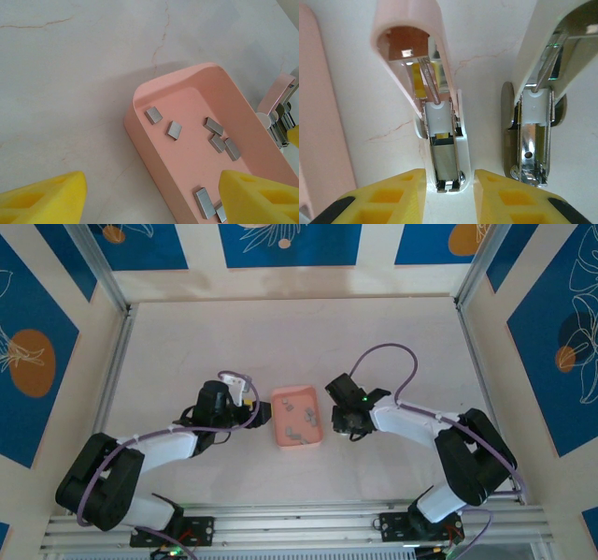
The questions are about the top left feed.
> How far must the fingertips go to be at the pink tray at (140, 133), in millimetres?
56
> How far forward along the tool axis does the staples at (217, 142) sit relative to the gripper's fingertips, in millimetres?
107
> does the tool need to go right to center on the staples at (217, 142)
yep
